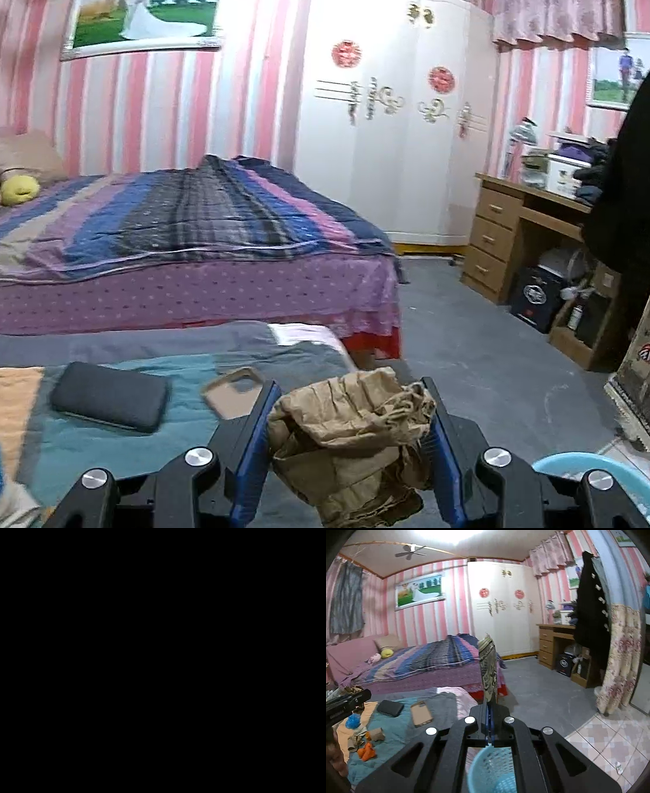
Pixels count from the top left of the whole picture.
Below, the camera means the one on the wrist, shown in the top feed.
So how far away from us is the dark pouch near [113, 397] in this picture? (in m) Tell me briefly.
Maybe 0.342 m.
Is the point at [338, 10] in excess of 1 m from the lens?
yes
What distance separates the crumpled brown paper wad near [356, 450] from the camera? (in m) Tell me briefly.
Somewhere near 0.085 m.
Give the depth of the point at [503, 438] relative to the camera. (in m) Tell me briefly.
It's roughly 0.955 m from the lens.
